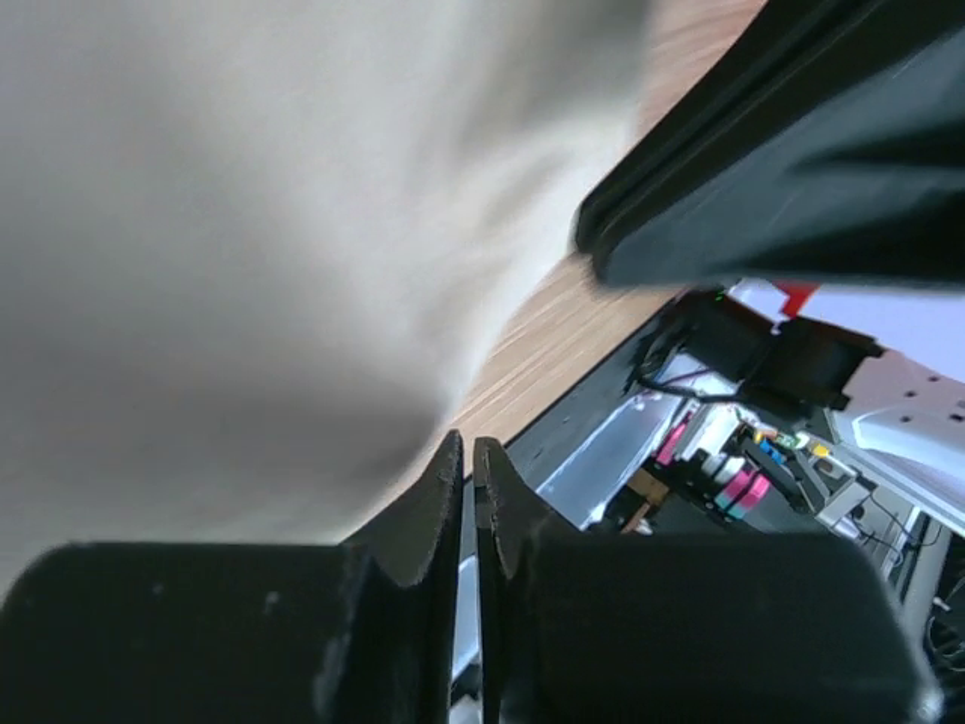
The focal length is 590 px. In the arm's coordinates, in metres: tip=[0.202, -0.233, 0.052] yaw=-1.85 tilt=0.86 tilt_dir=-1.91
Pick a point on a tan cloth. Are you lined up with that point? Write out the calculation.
Tan cloth: at (282, 214)
Where the gripper would land if it went straight down: (356, 352)
Gap right in the picture ≈ -0.009 m
Gap up in the picture ≈ 0.055 m
Picture right, in the arm's axes = (cos(yaw), sin(yaw)) = (cos(-1.85), sin(-1.85)) = (-0.276, -0.961)
Picture up, in the arm's axes = (-sin(yaw), cos(yaw)) = (0.961, -0.276)
Move = gap right × picture right + gap up × picture up = -0.009 × (-0.276, -0.961) + 0.055 × (0.961, -0.276) = (0.055, -0.007) m
Target = tip + move = (0.202, -0.233) + (0.055, -0.007) = (0.257, -0.240) m
Length of the move = √(0.055² + (-0.007)²) = 0.055 m
Lined up (within 0.02 m)? 0.055 ≥ 0.02, so no
